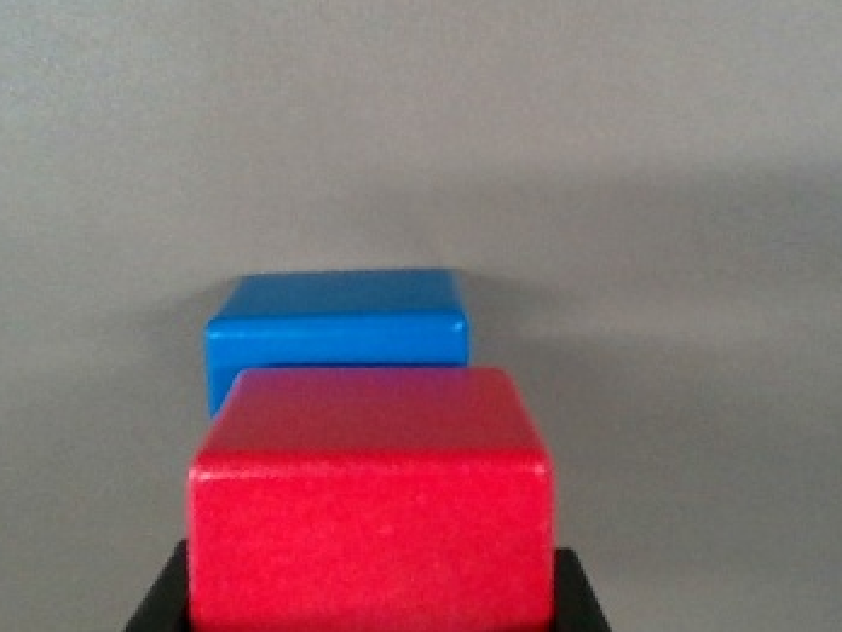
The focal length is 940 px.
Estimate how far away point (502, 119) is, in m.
0.216
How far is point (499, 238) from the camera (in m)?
0.221
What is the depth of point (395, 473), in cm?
13.4
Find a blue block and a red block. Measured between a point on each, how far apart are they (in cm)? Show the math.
Blue block: at (398, 313), depth ≈ 18.2 cm
Red block: at (371, 504), depth ≈ 13.4 cm
Offset across the image ≈ 2.4 cm
Depth offset = 18.2 − 13.4 = 4.8 cm
Straight-line distance = √(offset across the image² + depth offset²) = √(2.4² + 4.8²) = 5.4 cm
